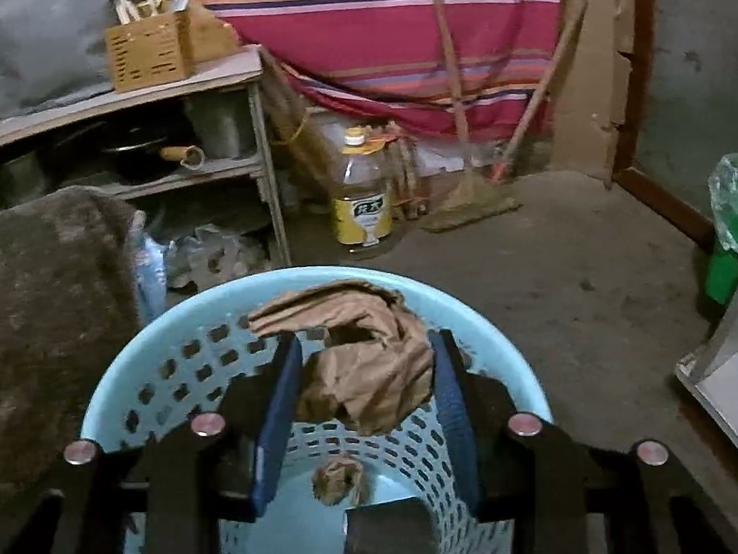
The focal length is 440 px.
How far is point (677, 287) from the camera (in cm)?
96.2
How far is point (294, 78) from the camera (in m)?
1.156
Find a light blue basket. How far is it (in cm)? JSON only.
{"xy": [289, 552], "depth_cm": 31.3}
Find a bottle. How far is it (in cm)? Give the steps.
Pixel: (364, 189)
Edge pixels: (362, 127), (362, 251)
Size in pixels = 251 - 127 = 124 px
Physical size ~ 32.1 cm
Distance from the camera = focal length * physical size / size in pixels = 440 * 32.1 / 124 = 113.9 cm
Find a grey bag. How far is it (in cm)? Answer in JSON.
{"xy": [43, 12], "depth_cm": 62.8}
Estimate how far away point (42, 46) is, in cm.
66.0
